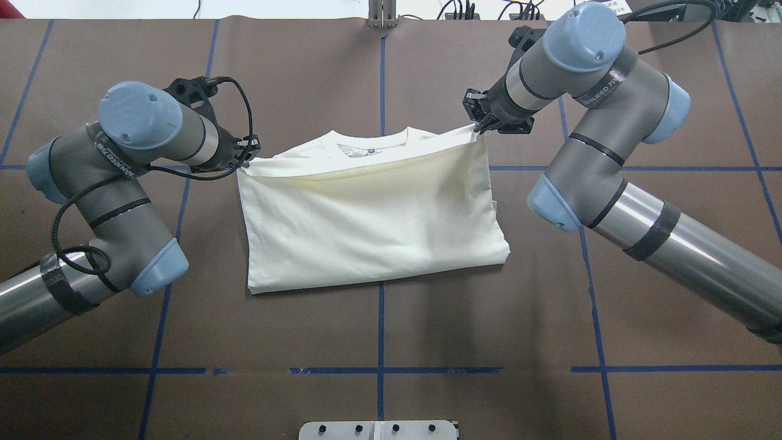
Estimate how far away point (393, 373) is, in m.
0.757
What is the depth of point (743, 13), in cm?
112.8
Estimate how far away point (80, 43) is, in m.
1.013
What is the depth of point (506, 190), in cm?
88.6
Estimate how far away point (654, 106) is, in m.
0.500
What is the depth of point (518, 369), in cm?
75.9
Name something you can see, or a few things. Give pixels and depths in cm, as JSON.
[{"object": "aluminium frame post", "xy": [382, 13], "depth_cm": 99.0}]
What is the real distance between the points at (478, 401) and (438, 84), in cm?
67.0
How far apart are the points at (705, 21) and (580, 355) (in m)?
0.910
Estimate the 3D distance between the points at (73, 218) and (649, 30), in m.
1.349
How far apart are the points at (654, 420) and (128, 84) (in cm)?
93.3
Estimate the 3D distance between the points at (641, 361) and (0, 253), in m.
1.217
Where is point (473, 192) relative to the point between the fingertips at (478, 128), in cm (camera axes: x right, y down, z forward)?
0.1, 11.7, 5.7
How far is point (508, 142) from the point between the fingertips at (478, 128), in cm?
16.3
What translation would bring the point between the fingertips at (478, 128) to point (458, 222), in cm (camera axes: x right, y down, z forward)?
-3.1, 17.5, 4.0
